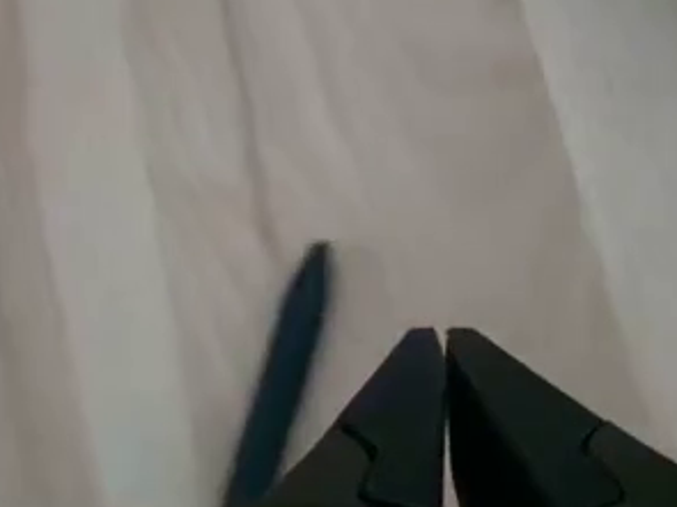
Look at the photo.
Depth estimate for pixel (86,81), please. (in cm) Leave out the unit.
Answer:
17.1
Depth estimate for pixel (90,393), please. (in cm) Leave out the unit.
Answer:
16.0
Depth estimate for pixel (138,168), please. (in cm) Leave out the unit.
Answer:
16.6
Depth estimate for pixel (19,322), please. (in cm) Leave out the unit.
Answer:
16.4
Depth estimate for pixel (428,338), please. (in cm) Leave out the unit.
Answer:
10.3
Depth estimate for pixel (519,290), please. (in cm) Leave out the unit.
Answer:
15.3
Give the depth of pixel (324,379) relative to the camera. (in cm) Leave out the unit.
Answer:
15.5
Please compute the straight-line distance between pixel (138,168) and pixel (519,290). (in cm) Leave out the unit.
Answer:
8.7
